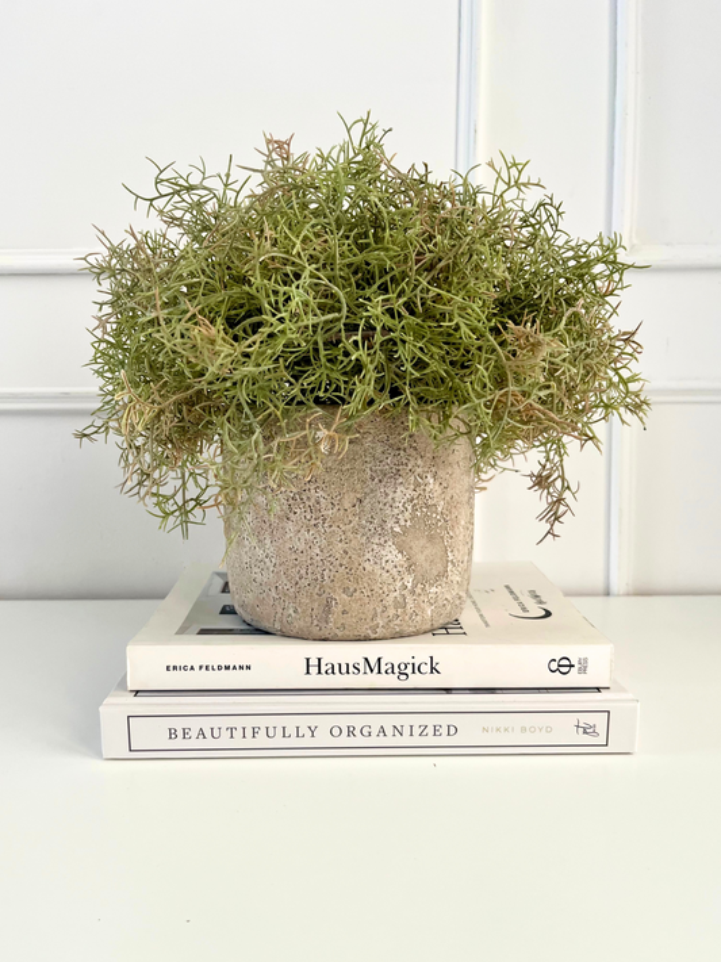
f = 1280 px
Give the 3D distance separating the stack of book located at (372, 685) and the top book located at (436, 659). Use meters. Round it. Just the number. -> 0.03
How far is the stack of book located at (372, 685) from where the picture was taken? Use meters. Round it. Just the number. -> 0.58
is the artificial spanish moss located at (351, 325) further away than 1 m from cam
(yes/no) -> No
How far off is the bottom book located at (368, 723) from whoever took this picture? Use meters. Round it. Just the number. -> 0.57
